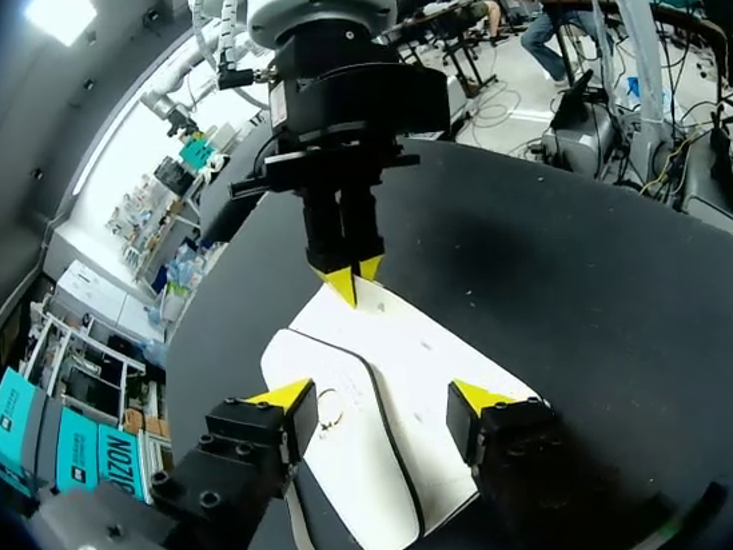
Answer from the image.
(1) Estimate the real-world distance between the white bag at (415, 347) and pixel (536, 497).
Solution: 12.1 centimetres.
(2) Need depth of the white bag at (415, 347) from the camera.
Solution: 16.2 centimetres.
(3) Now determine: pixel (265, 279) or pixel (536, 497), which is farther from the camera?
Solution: Pixel (265, 279).
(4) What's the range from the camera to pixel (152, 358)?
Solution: 275.3 centimetres.
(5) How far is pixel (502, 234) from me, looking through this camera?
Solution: 21.9 centimetres.
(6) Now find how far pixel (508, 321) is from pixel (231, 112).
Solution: 493.0 centimetres.
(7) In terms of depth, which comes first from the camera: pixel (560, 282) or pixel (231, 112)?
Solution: Pixel (560, 282).
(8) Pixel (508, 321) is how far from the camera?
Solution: 18.1 centimetres.
